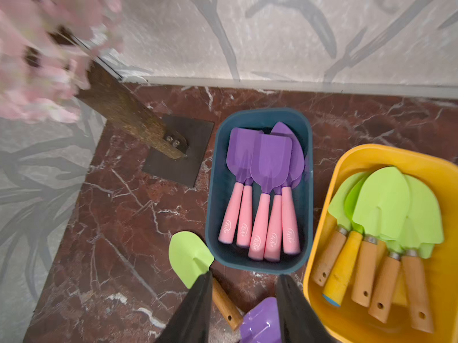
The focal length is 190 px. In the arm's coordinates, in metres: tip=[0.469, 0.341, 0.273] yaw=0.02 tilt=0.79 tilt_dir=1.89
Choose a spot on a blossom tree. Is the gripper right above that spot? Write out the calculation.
Blossom tree: at (19, 68)
Going straight down, the gripper lands at: (284, 248)
Offset right in the picture ≈ -0.169 m
Offset up in the picture ≈ 0.131 m
Picture right, in the arm's axes = (cos(yaw), sin(yaw)) = (cos(0.02), sin(0.02)) = (1.000, 0.020)
Picture up, in the arm's axes = (-sin(yaw), cos(yaw)) = (-0.020, 1.000)
Move = offset right × picture right + offset up × picture up = -0.169 × (1.000, 0.020) + 0.131 × (-0.020, 1.000) = (-0.172, 0.128) m
New position = tip + move = (0.469, 0.341) + (-0.172, 0.128) = (0.297, 0.469) m
Length of the move = √((-0.172)² + 0.128²) = 0.214 m
Lined up (within 0.02 m)? 0.214 ≥ 0.02, so no
